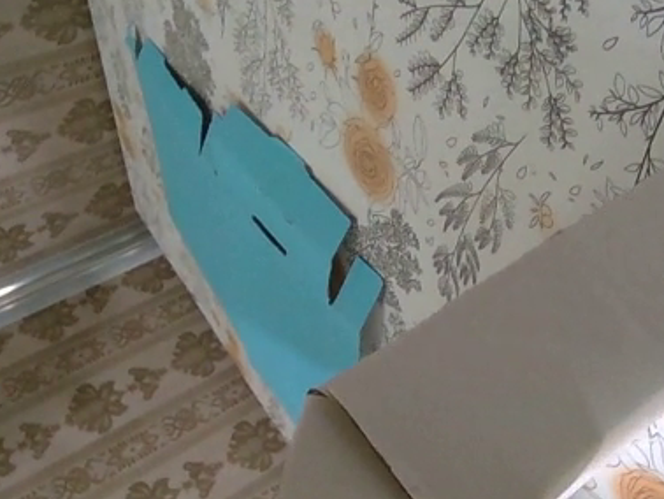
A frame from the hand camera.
Input: The point at (106, 209) is further than the point at (550, 62) by how much?
a. 694 mm
b. 327 mm
Output: a
Input: The point at (489, 216) is further than the point at (547, 81) by how much?
a. 33 mm
b. 87 mm
c. 54 mm
Output: c
Input: The point at (241, 74) is further than the point at (425, 378) by how much?
a. 1716 mm
b. 976 mm
c. 556 mm
d. 316 mm
Output: d
Input: Check whether the distance from the camera to the point at (320, 213) exceeds 800 mm.
a. No
b. Yes
Output: a
Input: Find the real distance, not the image one, between the point at (241, 74) and the point at (550, 62).
a. 243 mm
b. 528 mm
Output: a
